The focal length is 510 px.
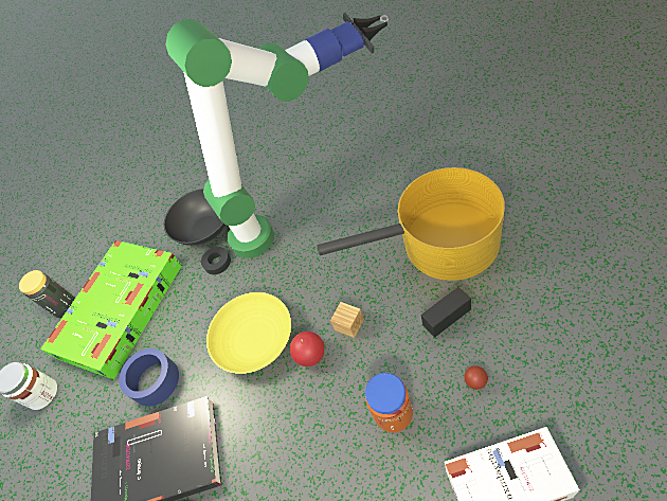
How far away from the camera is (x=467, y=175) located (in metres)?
1.04

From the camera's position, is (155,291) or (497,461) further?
(155,291)

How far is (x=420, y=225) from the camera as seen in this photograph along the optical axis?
1114mm

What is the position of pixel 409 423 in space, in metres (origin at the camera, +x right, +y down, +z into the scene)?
(0.129, 0.294, 0.877)

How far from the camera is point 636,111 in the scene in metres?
1.17

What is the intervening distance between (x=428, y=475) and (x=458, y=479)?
82 millimetres

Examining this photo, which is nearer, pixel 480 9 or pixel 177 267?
pixel 177 267

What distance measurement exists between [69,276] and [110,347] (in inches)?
12.39

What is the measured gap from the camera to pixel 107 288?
3.742ft

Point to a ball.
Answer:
[475,377]

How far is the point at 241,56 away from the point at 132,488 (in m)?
0.77

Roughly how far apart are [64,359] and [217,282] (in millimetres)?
354

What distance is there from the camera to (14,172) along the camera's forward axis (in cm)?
155.5

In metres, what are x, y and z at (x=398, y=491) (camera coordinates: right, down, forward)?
(0.105, 0.389, 0.829)

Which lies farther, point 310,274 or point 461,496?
point 310,274

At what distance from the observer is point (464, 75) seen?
4.471ft

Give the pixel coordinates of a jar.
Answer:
(46, 292)

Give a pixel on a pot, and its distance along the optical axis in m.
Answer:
(443, 222), 1.104 m

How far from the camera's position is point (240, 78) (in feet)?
2.95

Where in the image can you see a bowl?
[192, 220]

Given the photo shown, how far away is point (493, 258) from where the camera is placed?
102.5 cm
